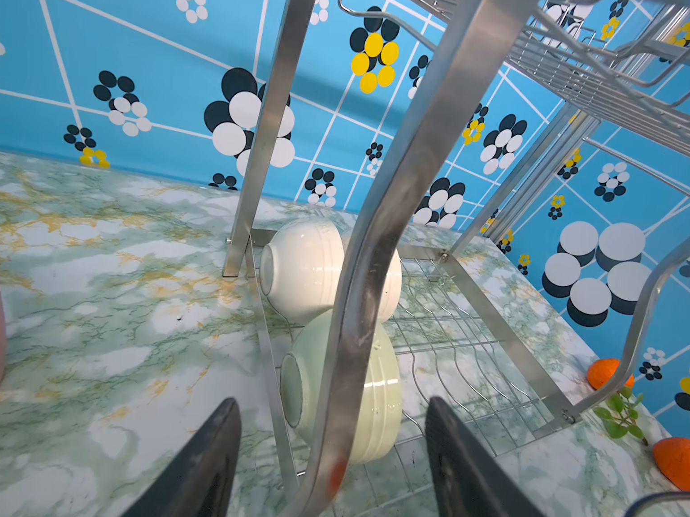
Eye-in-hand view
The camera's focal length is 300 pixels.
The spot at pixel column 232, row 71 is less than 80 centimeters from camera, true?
Yes.

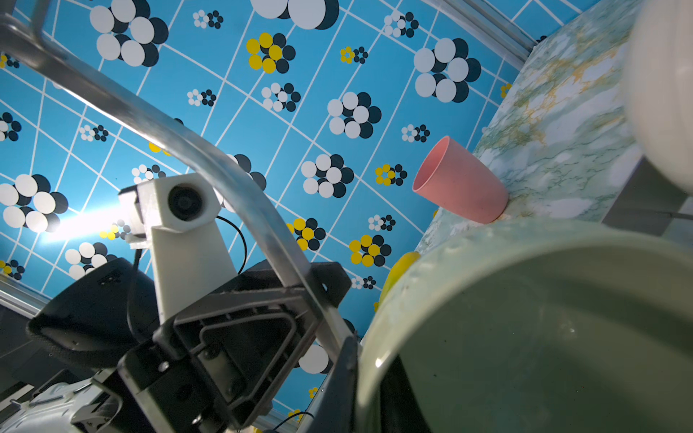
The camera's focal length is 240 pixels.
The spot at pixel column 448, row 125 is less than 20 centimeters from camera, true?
No.

